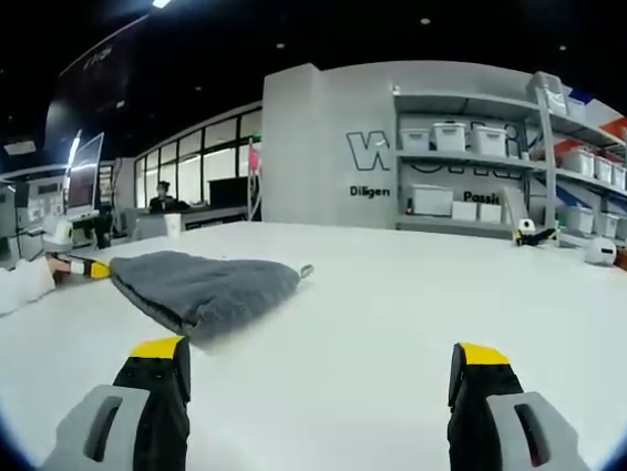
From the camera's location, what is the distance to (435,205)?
193.2cm

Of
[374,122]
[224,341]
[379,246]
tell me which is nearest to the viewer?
[224,341]

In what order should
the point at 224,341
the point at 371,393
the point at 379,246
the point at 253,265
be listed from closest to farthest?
the point at 371,393 < the point at 224,341 < the point at 253,265 < the point at 379,246

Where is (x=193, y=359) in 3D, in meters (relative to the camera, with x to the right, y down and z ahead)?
(-0.110, 0.114, 0.173)

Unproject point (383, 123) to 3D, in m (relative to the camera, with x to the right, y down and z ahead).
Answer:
(0.792, -1.264, 2.349)

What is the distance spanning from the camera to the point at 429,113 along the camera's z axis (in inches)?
80.87

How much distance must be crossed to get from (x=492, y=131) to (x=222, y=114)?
4285 mm

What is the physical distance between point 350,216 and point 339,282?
2.385 metres

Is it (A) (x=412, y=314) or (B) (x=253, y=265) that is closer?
(A) (x=412, y=314)

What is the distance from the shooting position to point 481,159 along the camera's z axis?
4.791 feet

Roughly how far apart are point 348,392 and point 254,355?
93 mm

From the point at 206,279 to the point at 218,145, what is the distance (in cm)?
440.1

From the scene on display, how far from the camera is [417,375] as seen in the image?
155 mm

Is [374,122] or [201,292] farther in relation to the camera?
[374,122]

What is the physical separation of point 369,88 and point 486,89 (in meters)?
1.446

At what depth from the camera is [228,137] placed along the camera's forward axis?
12.629 feet

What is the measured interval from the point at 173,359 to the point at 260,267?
250 millimetres

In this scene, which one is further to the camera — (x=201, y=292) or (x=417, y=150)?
(x=417, y=150)

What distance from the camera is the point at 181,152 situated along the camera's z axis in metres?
4.474

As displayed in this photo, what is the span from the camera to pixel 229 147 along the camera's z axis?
152.41 inches

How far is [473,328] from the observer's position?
206mm

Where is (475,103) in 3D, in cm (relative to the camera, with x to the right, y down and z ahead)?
(149.1, -122.1, 151.6)

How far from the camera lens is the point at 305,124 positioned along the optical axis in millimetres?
2618
